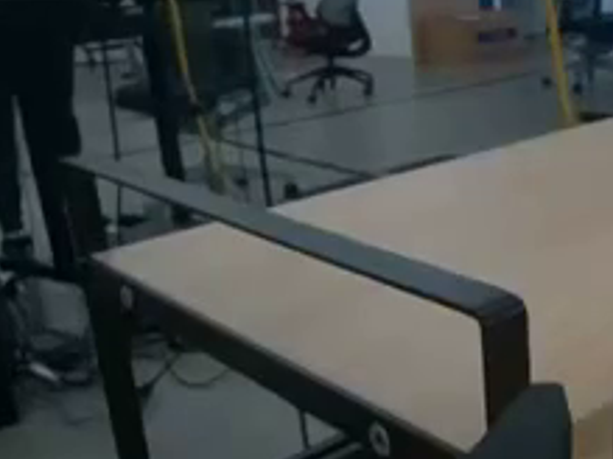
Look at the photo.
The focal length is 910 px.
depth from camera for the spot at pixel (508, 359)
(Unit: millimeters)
172 millimeters
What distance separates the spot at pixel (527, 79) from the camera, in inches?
210.2 inches
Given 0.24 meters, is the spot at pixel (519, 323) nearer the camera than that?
yes
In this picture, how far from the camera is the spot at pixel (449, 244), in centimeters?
30.9 centimeters
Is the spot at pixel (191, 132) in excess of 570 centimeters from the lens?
no
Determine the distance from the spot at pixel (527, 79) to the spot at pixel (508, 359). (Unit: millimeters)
5403 millimeters
